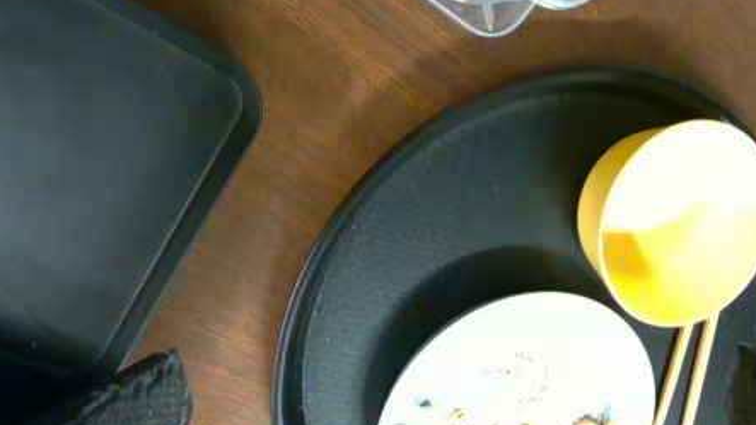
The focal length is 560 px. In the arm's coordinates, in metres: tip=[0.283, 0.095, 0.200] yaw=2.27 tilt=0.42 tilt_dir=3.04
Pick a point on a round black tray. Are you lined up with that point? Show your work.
Round black tray: at (447, 238)
Where the gripper would land: (337, 181)
Error right in the picture ≈ 0.062 m
Error up in the picture ≈ -0.035 m
Picture right, in the arm's axes = (cos(yaw), sin(yaw)) = (cos(2.27), sin(2.27)) = (-0.644, 0.765)
Picture up, in the arm's axes = (-sin(yaw), cos(yaw)) = (-0.765, -0.644)
Move = error right * picture right + error up * picture up = 0.062 * (-0.644, 0.765) + (-0.035) * (-0.765, -0.644) = (-0.013, 0.070) m
Goal = tip + move = (0.283, 0.095) + (-0.013, 0.070) = (0.270, 0.165) m
Length of the move = sqrt((-0.013)^2 + 0.070^2) = 0.071 m
Lined up (within 0.02 m)? 0.071 >= 0.02, so no
